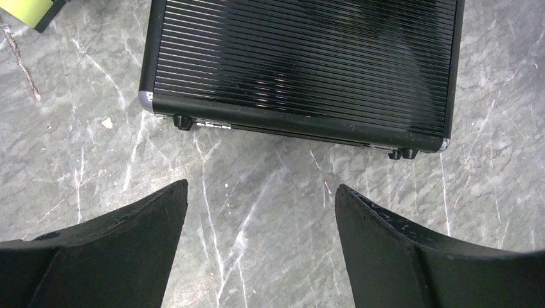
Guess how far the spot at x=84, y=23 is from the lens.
27.8 centimeters
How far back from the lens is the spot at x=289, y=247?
30.9 centimeters
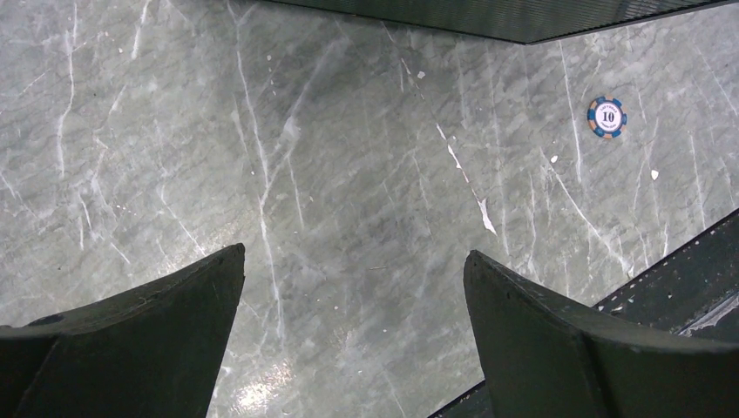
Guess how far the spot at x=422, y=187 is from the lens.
31.9 centimeters
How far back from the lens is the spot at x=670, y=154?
36.0 centimeters
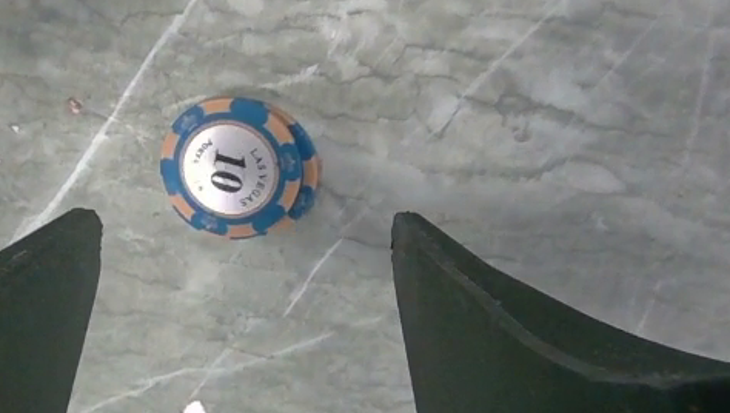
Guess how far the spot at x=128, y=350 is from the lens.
21.6 centimeters
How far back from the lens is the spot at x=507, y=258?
19.6 centimeters
